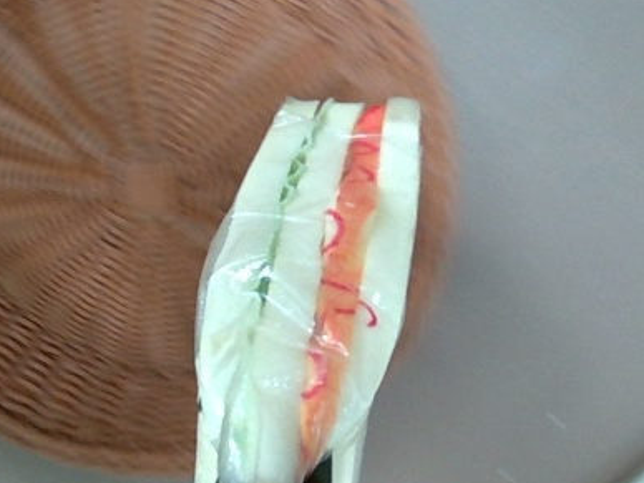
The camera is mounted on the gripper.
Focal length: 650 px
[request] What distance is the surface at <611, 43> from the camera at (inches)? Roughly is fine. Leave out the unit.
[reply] 12
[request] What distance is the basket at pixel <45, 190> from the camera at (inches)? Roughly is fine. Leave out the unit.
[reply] 13
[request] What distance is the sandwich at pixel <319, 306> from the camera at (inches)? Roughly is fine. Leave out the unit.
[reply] 6
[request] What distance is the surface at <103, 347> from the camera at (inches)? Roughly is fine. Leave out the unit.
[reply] 14
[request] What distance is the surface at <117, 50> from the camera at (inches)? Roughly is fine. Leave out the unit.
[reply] 12
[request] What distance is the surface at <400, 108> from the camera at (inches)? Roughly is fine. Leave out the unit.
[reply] 7
